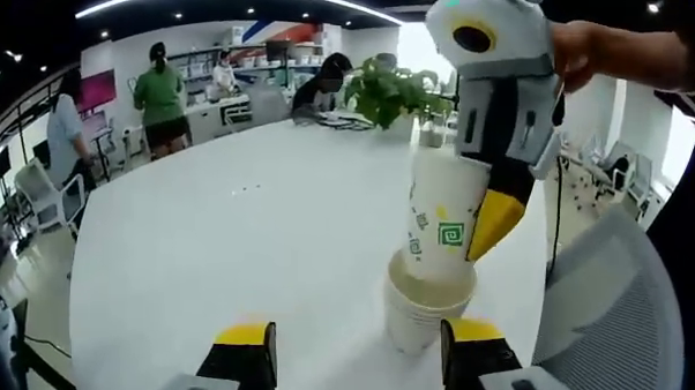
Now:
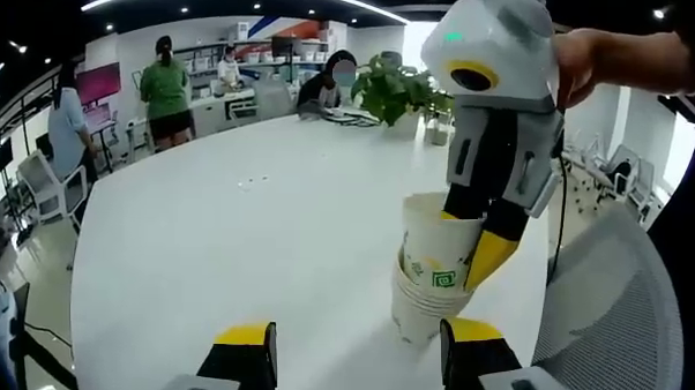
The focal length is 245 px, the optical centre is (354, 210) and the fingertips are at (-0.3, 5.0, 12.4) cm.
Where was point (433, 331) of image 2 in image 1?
[428, 341]
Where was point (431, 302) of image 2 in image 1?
[425, 312]
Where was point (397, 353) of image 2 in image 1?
[392, 362]
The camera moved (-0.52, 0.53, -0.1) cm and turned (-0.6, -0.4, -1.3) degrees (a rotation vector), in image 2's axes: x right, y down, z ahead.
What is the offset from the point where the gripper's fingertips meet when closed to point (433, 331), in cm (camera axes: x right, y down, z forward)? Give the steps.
In image 1: (428, 341)
Lens distortion: too large to triangulate
Depth by eye ≈ 20.4 cm
Right of the camera ≈ 7.5 cm
Down from the camera ≈ 11.5 cm
Offset = (right, down, depth) - fingertips = (7.5, 11.5, 20.4) - (-0.3, 5.0, 12.4) = (7.8, 6.5, 8.0) cm
Between the fingers? no
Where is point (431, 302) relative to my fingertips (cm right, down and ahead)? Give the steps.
In image 1: (425, 312)
Lens distortion: small
Corrected for the turn = (425, 312) rotated by (0.6, 0.4, 1.3) degrees = (424, 311)
Parallax in y = 311 - 302 = 9 px, too small to triangulate
Depth by eye ≈ 17.6 cm
Right of the camera ≈ 6.0 cm
Down from the camera ≈ 7.3 cm
Offset = (right, down, depth) - fingertips = (6.0, 7.3, 17.6) - (-0.3, 5.0, 12.4) = (6.3, 2.3, 5.2) cm
Between the fingers? no
